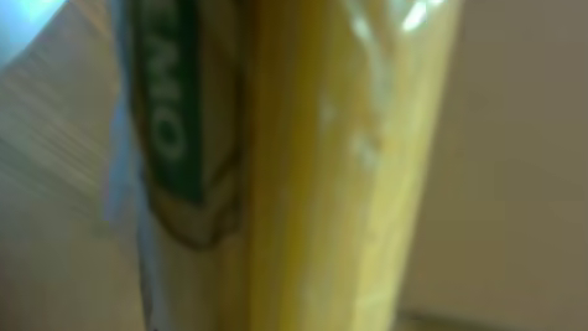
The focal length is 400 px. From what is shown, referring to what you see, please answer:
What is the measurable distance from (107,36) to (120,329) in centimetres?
17.1

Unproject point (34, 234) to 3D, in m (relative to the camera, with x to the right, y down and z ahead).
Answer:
(-0.128, 0.034, 0.187)

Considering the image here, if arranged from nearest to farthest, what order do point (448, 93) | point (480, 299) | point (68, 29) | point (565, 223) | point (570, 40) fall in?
point (68, 29)
point (570, 40)
point (448, 93)
point (565, 223)
point (480, 299)

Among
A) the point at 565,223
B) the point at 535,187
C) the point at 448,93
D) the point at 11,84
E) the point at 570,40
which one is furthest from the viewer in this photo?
the point at 565,223

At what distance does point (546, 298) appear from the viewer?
49.7 cm

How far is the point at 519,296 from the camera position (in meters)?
0.52

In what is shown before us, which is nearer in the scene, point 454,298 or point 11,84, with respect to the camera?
point 11,84

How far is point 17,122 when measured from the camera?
182 mm

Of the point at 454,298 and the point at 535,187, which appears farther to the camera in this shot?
the point at 454,298

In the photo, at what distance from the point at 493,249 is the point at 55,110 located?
438mm

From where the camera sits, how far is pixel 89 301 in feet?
0.69

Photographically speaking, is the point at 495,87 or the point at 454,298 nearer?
the point at 495,87

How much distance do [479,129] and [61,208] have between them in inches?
11.66

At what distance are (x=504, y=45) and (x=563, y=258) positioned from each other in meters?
0.27

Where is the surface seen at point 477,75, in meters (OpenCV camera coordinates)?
(0.124, -0.061, 0.286)

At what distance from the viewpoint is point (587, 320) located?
50.9cm

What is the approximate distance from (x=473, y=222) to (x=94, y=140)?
0.36 m

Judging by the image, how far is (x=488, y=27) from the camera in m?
0.26

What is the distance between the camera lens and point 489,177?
363 mm

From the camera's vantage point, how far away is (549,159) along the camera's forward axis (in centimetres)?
32.4

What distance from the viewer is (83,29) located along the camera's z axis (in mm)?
212

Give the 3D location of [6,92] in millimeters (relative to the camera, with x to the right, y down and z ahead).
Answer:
(-134, -34, 178)

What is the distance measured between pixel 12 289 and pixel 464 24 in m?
0.29
